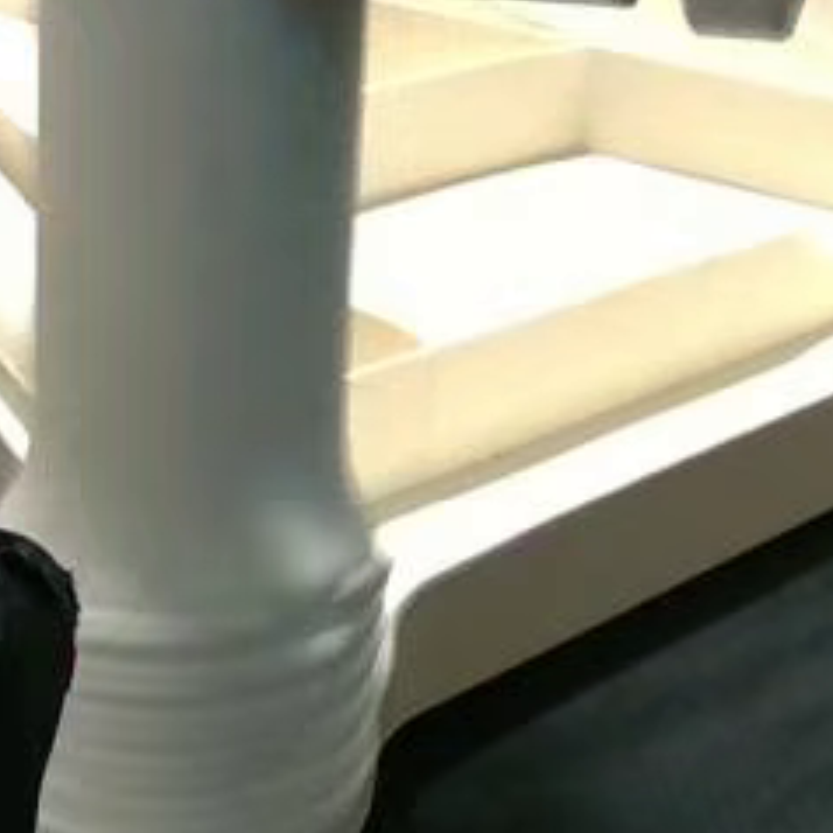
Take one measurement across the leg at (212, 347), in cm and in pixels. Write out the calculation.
Actual size ≈ 3.0 cm
Edge pixels: (40, 354), (341, 342)
Apparent size = √((341 - 40)² + (354 - 342)²) = 301 px
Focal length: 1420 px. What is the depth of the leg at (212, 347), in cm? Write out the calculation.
Depth = focal length · actual size / apparent size = 1420 · 3.0 / 301 = 14.2 cm
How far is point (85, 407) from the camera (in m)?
0.143
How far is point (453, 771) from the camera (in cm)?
20.0
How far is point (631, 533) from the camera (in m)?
0.214
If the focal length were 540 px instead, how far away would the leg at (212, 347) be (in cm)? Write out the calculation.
Depth = focal length · actual size / apparent size = 540 · 3.0 / 301 = 5.4 cm
